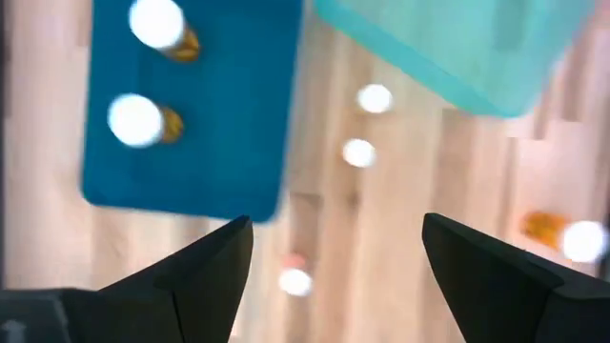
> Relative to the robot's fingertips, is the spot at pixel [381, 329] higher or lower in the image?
In the image, the spot at pixel [381, 329] appears lower than the robot's fingertips.
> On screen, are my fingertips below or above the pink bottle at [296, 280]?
In the photo, the fingertips are above the pink bottle at [296, 280].
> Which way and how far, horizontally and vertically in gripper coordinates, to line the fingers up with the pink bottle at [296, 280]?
To line the gripper up with the pink bottle at [296, 280] in its own frame, it should move 2 centimeters left and 16 centimeters down.
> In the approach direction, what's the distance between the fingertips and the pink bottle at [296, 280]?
Counting only the direction the gripper points, the pink bottle at [296, 280] is ahead of the jaw tips by 18 centimeters.
